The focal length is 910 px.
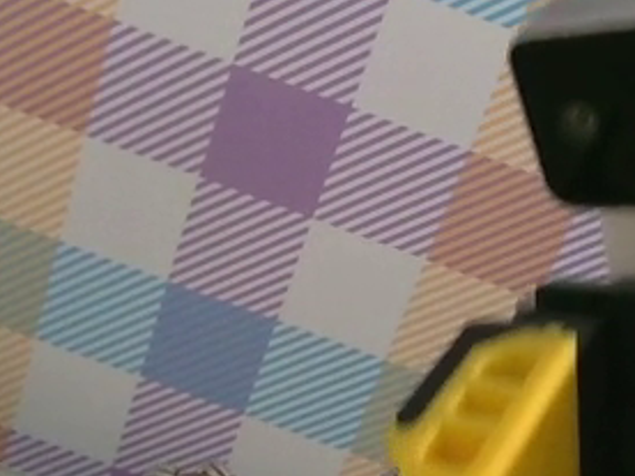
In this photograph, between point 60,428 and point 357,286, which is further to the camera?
point 60,428

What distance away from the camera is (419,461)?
15.7 centimetres

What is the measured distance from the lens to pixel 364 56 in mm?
618

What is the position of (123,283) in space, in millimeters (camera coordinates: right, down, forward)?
(-147, 35, 706)

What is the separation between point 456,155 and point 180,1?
0.717ft

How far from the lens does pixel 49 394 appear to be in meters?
0.75

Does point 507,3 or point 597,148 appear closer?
point 597,148

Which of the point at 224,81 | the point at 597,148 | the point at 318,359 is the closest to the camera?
the point at 597,148

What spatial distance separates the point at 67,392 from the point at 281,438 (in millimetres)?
176

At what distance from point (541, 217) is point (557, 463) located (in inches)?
19.12

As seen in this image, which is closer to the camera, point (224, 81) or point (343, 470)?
point (224, 81)

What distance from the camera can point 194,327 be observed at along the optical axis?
70.9cm

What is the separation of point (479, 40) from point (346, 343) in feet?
0.82

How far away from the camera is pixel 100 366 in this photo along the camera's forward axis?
0.73m

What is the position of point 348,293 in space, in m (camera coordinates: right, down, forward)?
(0.024, 0.041, 0.679)

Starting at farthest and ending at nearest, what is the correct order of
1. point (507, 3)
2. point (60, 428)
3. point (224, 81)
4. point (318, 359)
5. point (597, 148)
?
point (60, 428) → point (318, 359) → point (224, 81) → point (507, 3) → point (597, 148)

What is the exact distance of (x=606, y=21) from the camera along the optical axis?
0.16 m

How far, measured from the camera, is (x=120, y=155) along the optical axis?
67.0 centimetres

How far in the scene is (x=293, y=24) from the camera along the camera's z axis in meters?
0.62

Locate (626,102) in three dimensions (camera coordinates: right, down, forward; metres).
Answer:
(0.059, -0.026, 0.167)

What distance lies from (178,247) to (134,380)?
12.2cm

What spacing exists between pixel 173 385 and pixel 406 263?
0.21 metres

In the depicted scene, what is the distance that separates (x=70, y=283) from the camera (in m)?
0.71
